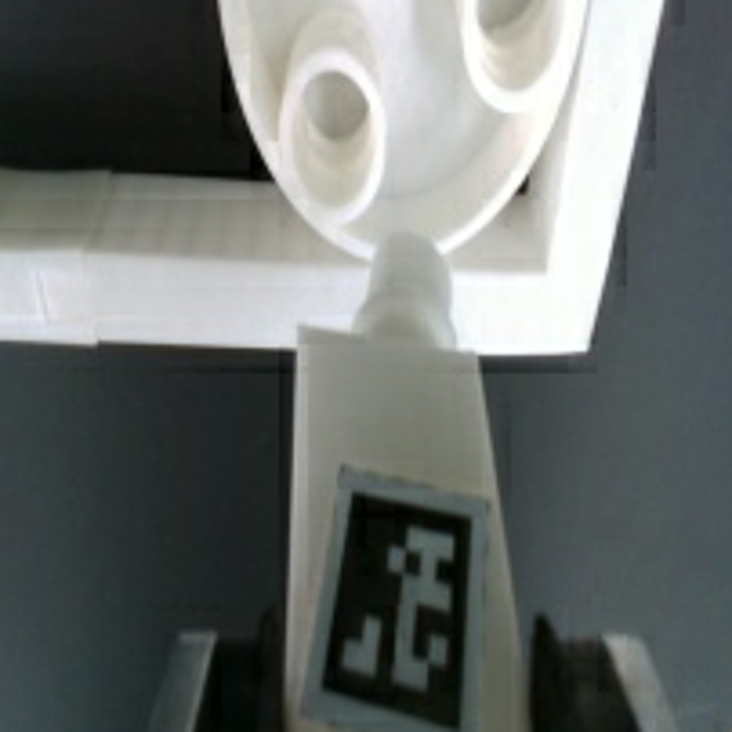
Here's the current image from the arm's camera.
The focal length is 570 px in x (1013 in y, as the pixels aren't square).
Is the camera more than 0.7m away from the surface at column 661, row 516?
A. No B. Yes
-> A
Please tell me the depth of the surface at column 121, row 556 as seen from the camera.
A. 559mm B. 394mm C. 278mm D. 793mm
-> C
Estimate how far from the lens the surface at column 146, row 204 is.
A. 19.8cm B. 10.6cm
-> A
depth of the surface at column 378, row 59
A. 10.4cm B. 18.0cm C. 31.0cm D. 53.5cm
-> B
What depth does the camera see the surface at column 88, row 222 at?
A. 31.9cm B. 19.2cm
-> B
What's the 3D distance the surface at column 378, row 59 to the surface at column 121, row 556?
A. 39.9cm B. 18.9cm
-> B
